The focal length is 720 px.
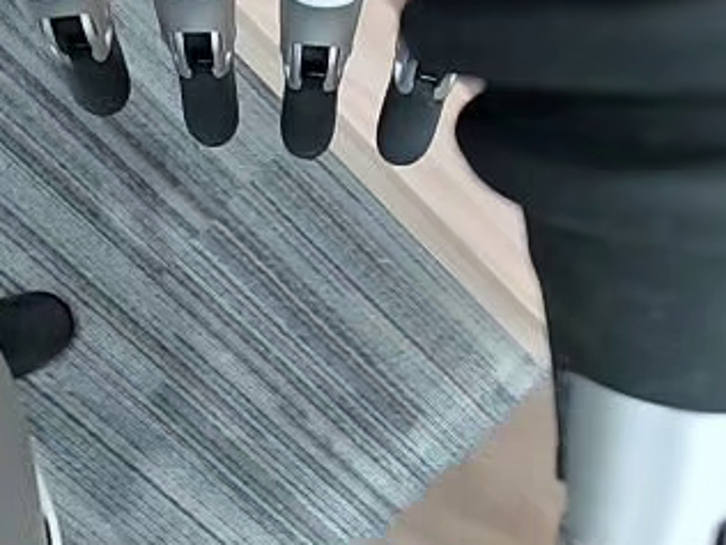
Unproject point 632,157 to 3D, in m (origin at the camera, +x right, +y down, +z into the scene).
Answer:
(0.018, -0.008, 0.054)

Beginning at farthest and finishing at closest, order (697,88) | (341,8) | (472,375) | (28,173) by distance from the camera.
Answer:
(472,375) > (28,173) > (341,8) > (697,88)

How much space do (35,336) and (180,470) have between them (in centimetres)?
17.2

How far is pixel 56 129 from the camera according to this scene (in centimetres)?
58.3

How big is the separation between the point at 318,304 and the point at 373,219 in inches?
3.91

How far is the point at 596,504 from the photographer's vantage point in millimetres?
70

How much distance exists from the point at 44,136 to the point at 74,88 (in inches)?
18.28

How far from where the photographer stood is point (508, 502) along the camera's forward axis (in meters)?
0.620

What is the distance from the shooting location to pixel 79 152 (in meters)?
0.590

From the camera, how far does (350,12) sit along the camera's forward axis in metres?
0.153

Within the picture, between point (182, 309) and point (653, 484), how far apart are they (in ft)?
1.907

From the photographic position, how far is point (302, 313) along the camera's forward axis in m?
0.662

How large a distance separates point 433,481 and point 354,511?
8.6 cm

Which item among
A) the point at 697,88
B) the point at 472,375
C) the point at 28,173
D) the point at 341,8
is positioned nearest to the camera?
the point at 697,88

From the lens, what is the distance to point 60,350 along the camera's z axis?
566mm

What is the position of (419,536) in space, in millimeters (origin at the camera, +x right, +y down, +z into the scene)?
(53, 255, 689)

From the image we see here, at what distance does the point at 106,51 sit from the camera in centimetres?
15.5

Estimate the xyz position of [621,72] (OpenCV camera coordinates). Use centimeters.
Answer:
(1.7, -1.3, 5.2)

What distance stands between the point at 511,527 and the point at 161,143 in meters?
0.441

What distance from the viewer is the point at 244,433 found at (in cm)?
63.0

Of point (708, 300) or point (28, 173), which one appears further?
point (28, 173)

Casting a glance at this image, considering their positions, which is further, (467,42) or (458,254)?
(458,254)

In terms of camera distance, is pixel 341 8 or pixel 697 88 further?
pixel 341 8
